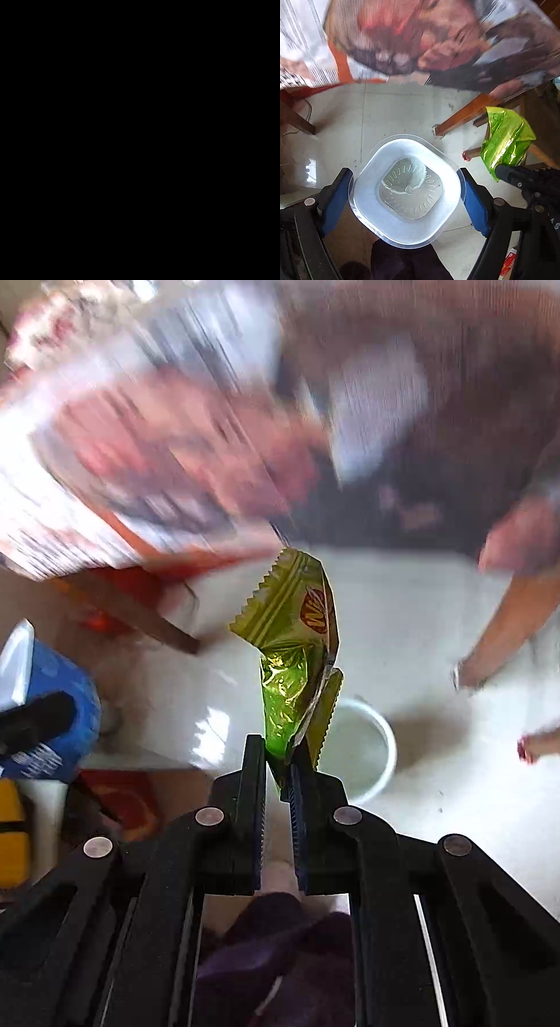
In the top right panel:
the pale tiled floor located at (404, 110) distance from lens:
31.0 inches
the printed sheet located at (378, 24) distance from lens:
5.1 inches
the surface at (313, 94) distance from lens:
26.0 inches
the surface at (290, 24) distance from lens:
3.5 inches
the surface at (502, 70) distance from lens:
8.6 inches
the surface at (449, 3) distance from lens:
4.2 inches
